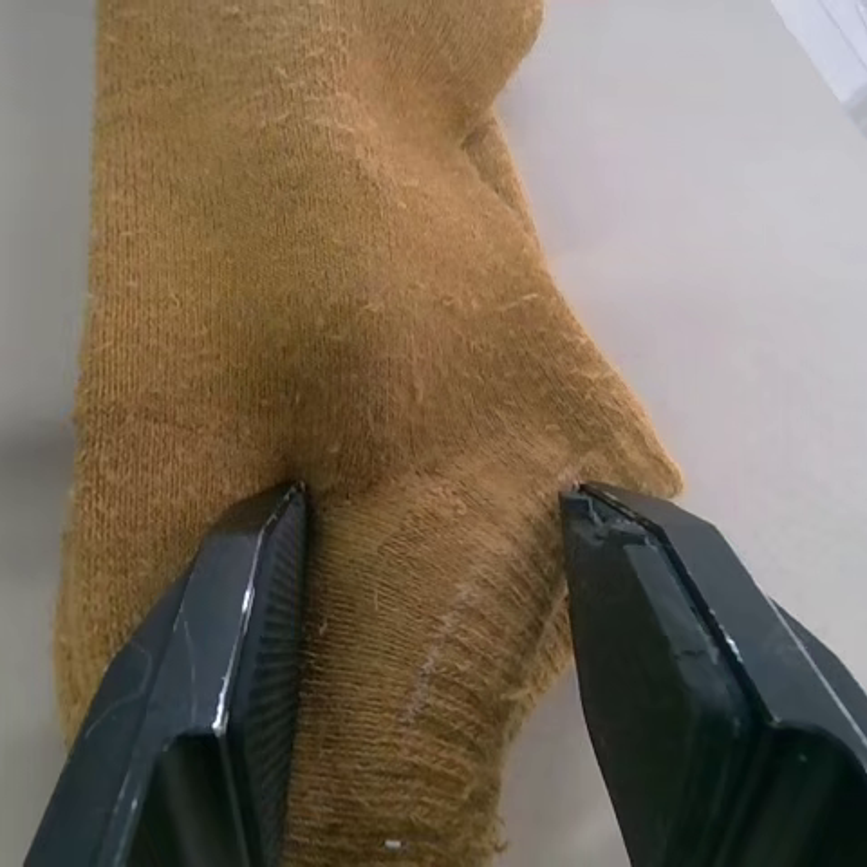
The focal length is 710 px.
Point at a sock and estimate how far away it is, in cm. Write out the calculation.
Location: (327, 307)
Edge pixels: (76, 408), (661, 450)
Span in pixels = sqrt((661 - 76)**2 + (450 - 408)**2) = 587 px
True span ~ 8.6 cm
Depth = focal length * true span / span in pixels = 710 * 8.6 / 587 = 10.4 cm
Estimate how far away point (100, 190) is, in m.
0.106
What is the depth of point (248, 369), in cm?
9.7
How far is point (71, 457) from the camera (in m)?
0.093
